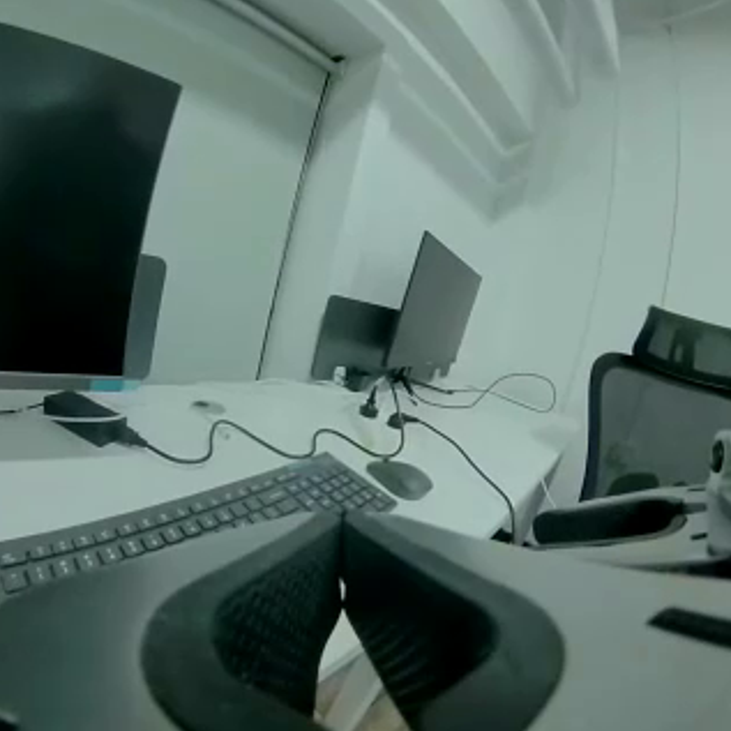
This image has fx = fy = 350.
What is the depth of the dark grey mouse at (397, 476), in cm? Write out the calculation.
Actual size ≈ 9.9 cm
Edge pixels: (370, 463), (428, 492)
Size in the image = √((428 - 370)² + (492 - 463)²) = 65 px
Distance from the camera = focal length × actual size / size in the image = 350 × 9.9 / 65 = 53.3 cm
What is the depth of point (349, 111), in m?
0.932
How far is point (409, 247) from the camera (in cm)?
119.3
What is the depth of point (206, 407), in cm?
61.9
